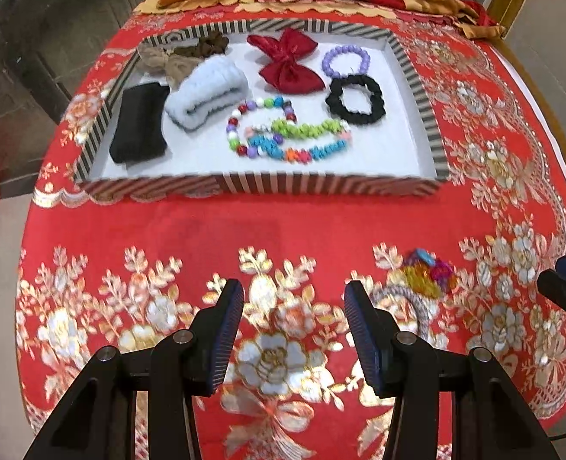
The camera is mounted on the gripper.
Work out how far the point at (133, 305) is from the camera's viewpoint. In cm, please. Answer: 18.9 cm
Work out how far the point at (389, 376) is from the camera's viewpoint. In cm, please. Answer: 6.6 cm
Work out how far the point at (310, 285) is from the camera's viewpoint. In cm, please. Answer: 19.4 cm
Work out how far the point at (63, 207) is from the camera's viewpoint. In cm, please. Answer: 21.7 cm
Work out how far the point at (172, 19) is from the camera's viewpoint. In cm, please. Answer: 33.1 cm
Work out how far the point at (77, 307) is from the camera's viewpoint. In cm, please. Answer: 18.7 cm
